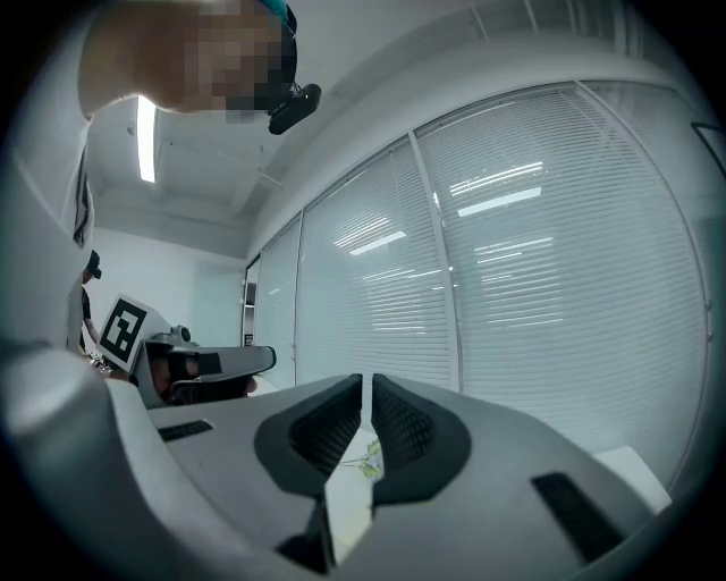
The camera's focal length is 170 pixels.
<question>How far from the camera would you say point x=302, y=291 is, in metres? Roughly is fine.</question>
<answer>About 1.2 metres</answer>
<question>I need to know which of point x=309, y=174 and point x=263, y=271 is farther from the camera.</question>
<answer>Point x=263, y=271</answer>
<question>Tell me the distance from the viewpoint to point x=511, y=255. Use metres. Roughly is fine.</question>
<answer>About 0.5 metres</answer>
<question>Distance to point x=213, y=326 exceeds distance to point x=423, y=240 by how much, in metres? Roughly is fine.</question>
<answer>About 1.5 metres</answer>
<question>What's the distance to point x=448, y=345 from the camera position, in metres? Roughly is fine.</question>
<answer>About 0.5 metres</answer>
